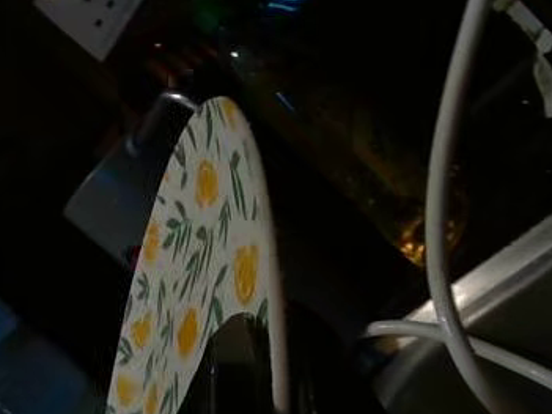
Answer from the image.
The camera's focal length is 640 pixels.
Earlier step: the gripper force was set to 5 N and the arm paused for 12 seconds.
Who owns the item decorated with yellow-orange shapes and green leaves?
I can't tell who owns it from a photo.
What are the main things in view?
A patterned white item, a pale cord-like loop, a shiny amber object, a pale metallic-looking edge
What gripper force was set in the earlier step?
The gripper force was set to 5 N.
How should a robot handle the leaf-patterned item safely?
Grip it gently but firmly by the edge and move it slowly so it doesn't slip or chip.
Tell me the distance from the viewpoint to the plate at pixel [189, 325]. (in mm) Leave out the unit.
169
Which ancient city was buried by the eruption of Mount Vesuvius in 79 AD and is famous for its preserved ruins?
Pompeii
